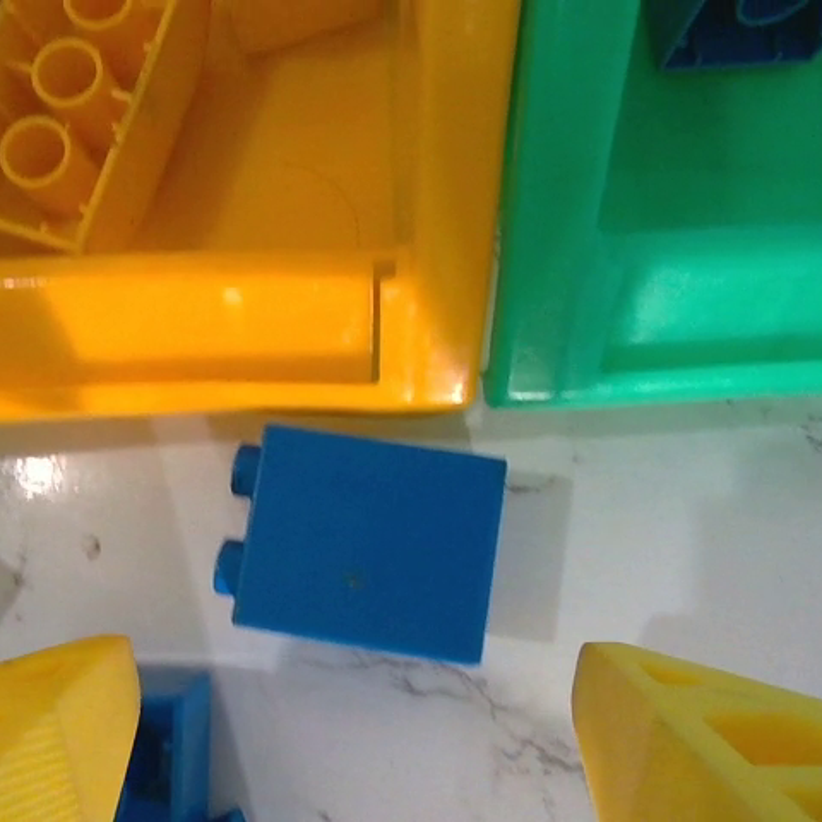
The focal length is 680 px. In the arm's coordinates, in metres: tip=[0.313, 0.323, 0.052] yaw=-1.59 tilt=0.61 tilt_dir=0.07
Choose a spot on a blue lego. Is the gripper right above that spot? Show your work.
Blue lego: at (370, 547)
Where the gripper would land: (360, 666)
Offset right in the image ≈ 0.002 m
Offset up in the image ≈ 0.018 m
Image right, in the arm's axes = (cos(yaw), sin(yaw)) = (cos(-1.59), sin(-1.59)) = (-0.019, -1.000)
Image up, in the arm's axes = (-sin(yaw), cos(yaw)) = (1.000, -0.019)
Move = offset right × image right + offset up × image up = 0.002 × (-0.019, -1.000) + 0.018 × (1.000, -0.019) = (0.018, -0.002) m
Goal = tip + move = (0.313, 0.323) + (0.018, -0.002) = (0.331, 0.321) m
Distance to move = √(0.018² + (-0.002)²) = 0.018 m
Lined up (within 0.02 m)? 0.018 < 0.02, so yes
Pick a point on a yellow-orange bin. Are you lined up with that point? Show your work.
Yellow-orange bin: at (339, 161)
Where the gripper would land: (360, 666)
Offset right in the image ≈ -0.006 m
Offset up in the image ≈ 0.097 m
Image right, in the arm's axes = (cos(yaw), sin(yaw)) = (cos(-1.59), sin(-1.59)) = (-0.019, -1.000)
Image up, in the arm's axes = (-sin(yaw), cos(yaw)) = (1.000, -0.019)
Move = offset right × image right + offset up × image up = -0.006 × (-0.019, -1.000) + 0.097 × (1.000, -0.019) = (0.097, 0.004) m
Goal = tip + move = (0.313, 0.323) + (0.097, 0.004) = (0.410, 0.327) m
Distance to move = √(0.097² + 0.004²) = 0.097 m
Lined up (within 0.02 m)? 0.097 ≥ 0.02, so no
